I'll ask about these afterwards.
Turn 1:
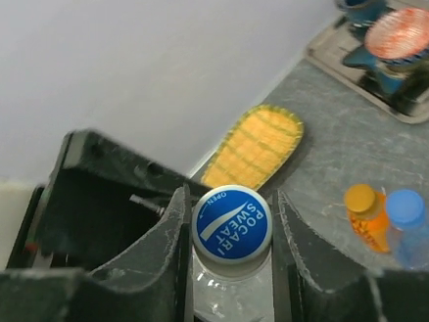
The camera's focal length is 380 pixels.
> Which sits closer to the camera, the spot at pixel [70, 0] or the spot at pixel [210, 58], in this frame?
The spot at pixel [70, 0].
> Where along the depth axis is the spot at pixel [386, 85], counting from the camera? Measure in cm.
62.4cm.
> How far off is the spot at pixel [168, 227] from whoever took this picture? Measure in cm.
10.6cm.
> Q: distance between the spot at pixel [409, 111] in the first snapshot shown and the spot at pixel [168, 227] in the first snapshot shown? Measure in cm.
61.0cm.
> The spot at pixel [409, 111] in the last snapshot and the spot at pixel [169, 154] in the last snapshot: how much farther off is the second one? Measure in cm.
26.8cm.
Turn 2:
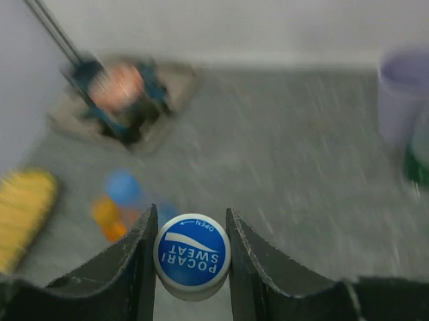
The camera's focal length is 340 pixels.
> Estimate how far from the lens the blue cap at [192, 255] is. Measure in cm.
10.3cm.
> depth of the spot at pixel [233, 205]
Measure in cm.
55.6cm.
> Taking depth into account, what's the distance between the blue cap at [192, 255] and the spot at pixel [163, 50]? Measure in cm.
79.1cm.
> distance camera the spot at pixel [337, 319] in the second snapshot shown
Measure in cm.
3.2cm.
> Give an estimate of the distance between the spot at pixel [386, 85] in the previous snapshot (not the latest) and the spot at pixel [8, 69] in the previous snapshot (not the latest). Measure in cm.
63.0cm.
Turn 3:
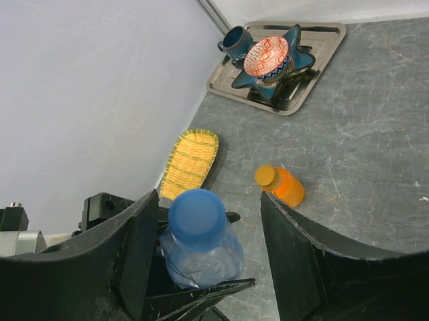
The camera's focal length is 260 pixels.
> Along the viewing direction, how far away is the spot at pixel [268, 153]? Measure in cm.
60.4cm.
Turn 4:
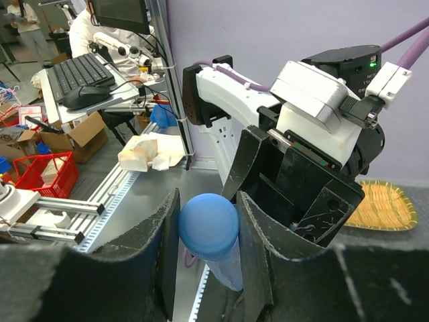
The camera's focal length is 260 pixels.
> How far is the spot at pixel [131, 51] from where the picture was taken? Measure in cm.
122.1cm.
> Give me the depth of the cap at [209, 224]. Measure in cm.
13.4cm.
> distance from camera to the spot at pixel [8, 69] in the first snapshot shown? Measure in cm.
64.5cm.
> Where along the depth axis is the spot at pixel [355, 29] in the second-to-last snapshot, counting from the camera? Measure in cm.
58.9cm.
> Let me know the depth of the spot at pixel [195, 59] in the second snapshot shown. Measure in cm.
81.0cm.
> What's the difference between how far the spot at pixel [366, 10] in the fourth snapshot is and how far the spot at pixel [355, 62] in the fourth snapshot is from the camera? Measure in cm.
36.4cm.
